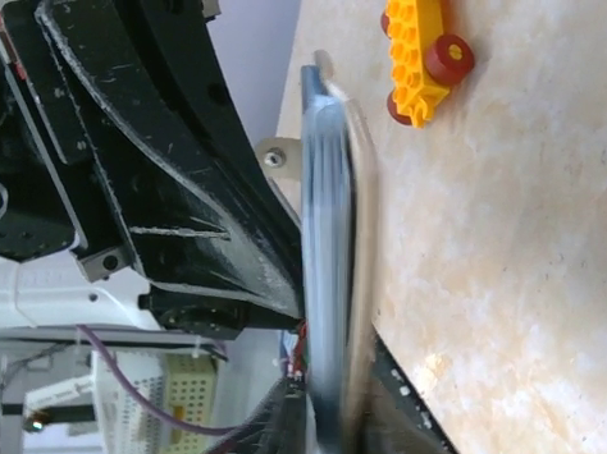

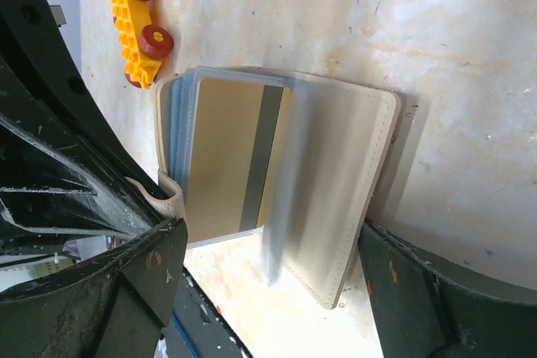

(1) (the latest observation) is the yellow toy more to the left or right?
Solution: left
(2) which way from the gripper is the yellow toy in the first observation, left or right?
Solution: right
